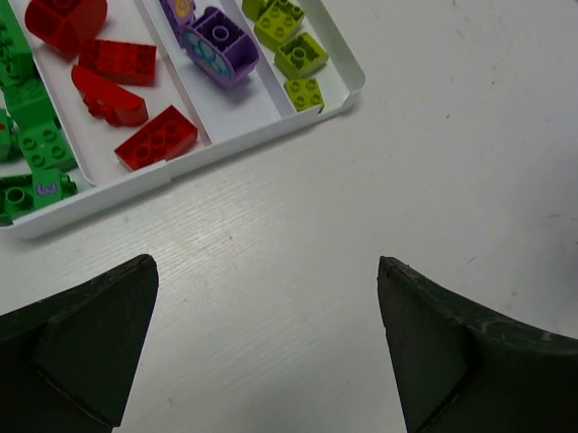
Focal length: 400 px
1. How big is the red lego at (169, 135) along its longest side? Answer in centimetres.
6.4 centimetres
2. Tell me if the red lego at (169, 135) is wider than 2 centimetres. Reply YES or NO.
YES
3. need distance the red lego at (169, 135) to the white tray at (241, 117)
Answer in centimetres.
7.4 centimetres
